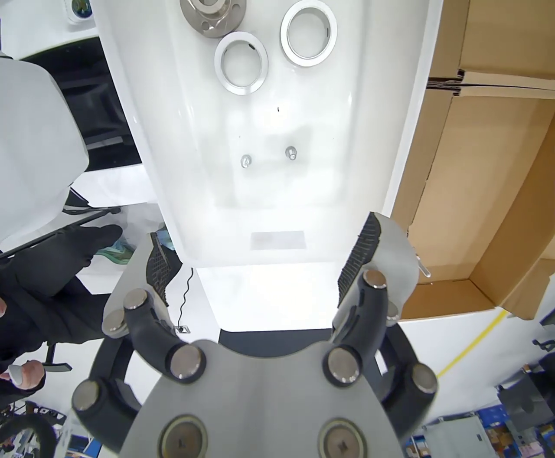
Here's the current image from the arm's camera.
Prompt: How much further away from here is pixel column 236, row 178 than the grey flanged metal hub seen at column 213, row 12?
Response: 105mm.

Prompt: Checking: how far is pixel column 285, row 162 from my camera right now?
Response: 248mm.

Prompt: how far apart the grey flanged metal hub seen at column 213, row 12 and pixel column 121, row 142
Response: 639mm.

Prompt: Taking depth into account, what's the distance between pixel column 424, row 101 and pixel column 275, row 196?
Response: 183mm.

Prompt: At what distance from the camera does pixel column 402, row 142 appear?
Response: 142mm.

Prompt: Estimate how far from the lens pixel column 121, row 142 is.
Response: 638mm.

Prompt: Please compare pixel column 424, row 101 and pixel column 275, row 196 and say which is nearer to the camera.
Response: Pixel column 424, row 101.

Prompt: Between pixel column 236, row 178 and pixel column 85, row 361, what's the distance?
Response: 3192mm.

